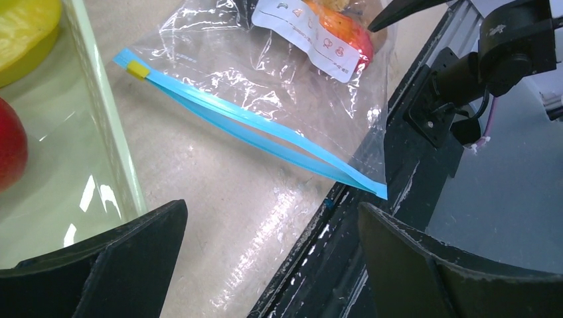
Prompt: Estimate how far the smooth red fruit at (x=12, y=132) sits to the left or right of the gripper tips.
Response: Estimate: 5.6 in to the left.

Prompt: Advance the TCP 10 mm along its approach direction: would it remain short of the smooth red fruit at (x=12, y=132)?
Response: Yes

